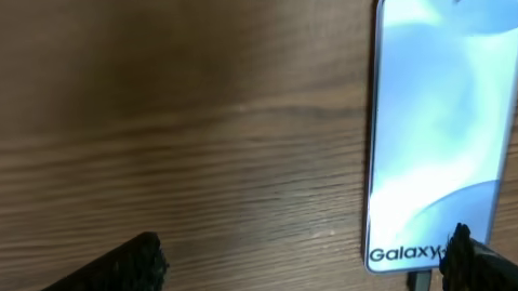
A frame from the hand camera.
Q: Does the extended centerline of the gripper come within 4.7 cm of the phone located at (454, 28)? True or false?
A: false
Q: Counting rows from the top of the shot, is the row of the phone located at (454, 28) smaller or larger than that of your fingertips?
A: The row number is smaller for the phone located at (454, 28).
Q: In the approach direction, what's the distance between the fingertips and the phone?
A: 9.4 cm or so.
